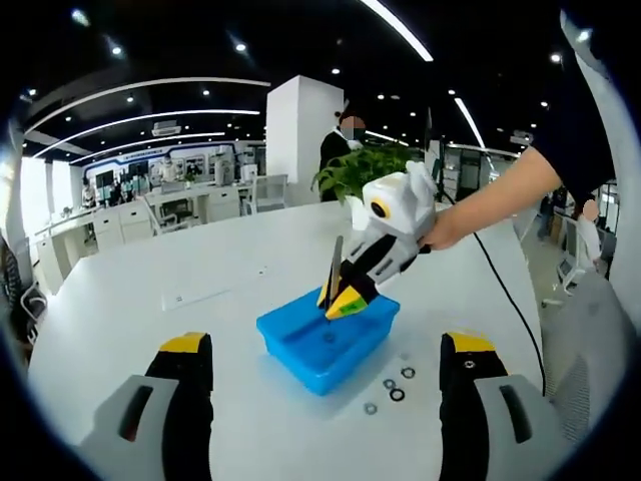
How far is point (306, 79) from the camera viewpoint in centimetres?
267.9

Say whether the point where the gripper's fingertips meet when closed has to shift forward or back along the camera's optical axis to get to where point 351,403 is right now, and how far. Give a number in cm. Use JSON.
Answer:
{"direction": "forward", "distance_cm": 6.8}

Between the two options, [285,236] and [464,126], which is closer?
[285,236]

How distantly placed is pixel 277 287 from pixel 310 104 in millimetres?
3371

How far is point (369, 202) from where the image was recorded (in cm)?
23.8

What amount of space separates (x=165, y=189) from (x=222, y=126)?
3.02 metres

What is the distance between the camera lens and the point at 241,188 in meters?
2.50

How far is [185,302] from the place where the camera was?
1.109ft

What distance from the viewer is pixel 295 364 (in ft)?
0.64

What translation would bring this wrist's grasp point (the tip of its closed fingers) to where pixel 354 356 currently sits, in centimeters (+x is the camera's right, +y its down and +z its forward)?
(2.9, 7.1, 9.6)

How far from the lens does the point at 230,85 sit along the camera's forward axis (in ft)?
9.65

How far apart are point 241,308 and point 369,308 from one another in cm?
22.0

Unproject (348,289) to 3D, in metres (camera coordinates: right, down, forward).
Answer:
(0.026, 0.054, 0.235)

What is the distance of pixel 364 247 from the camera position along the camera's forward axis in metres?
0.27

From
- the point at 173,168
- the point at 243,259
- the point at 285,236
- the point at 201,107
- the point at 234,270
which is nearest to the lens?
the point at 234,270

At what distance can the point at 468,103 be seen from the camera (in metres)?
2.78

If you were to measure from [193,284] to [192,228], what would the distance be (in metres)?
0.55

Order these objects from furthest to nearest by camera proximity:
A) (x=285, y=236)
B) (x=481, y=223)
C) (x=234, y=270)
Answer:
(x=285, y=236)
(x=234, y=270)
(x=481, y=223)

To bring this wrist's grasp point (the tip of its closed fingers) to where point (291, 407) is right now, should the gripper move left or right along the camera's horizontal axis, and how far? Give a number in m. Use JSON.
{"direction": "left", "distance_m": 0.039}

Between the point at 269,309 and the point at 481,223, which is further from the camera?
the point at 269,309

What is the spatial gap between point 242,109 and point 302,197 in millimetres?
3066

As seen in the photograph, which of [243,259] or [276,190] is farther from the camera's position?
[276,190]

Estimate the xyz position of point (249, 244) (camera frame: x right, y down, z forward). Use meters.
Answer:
(-0.239, 0.008, 0.647)

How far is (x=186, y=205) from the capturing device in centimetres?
309.4

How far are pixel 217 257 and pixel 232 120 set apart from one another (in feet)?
18.68

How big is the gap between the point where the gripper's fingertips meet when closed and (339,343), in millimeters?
182

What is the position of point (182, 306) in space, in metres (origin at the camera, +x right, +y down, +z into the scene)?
(-0.271, 0.124, 0.325)
